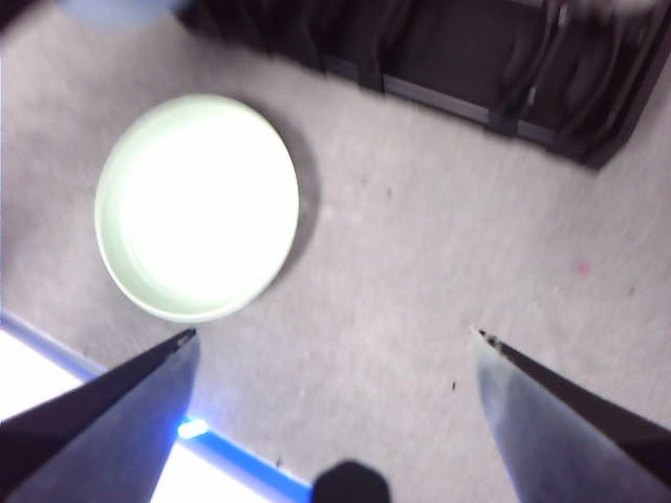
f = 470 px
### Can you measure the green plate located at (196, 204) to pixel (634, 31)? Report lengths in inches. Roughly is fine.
15 inches

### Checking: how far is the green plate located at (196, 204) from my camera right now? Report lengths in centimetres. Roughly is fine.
45 centimetres

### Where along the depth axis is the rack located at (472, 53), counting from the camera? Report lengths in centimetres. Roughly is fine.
39 centimetres

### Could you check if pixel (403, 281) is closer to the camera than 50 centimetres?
yes

